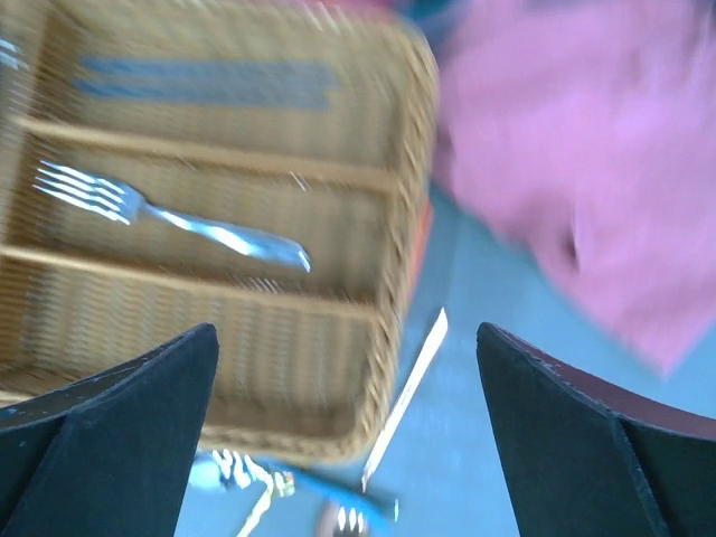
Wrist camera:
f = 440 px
Query: To center the gripper on the silver spoon near (339, 520), go left or right?
Result: left
Query: To center the gripper on the silver fork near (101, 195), go left or right?
Result: left
Query: What's the remaining forward stroke to the silver fork in cm? Leave out the unit.
Result: 17.9
